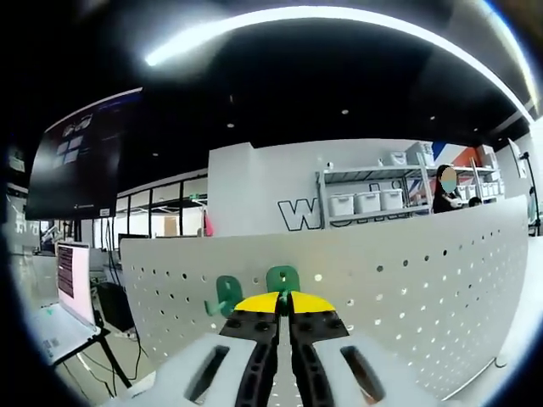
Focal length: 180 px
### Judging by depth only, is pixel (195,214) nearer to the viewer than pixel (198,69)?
No

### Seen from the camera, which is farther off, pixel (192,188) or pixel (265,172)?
Pixel (192,188)

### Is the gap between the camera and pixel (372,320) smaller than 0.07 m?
No

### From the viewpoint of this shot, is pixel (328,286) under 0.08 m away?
No

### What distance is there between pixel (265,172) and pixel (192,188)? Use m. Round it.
1.9 m

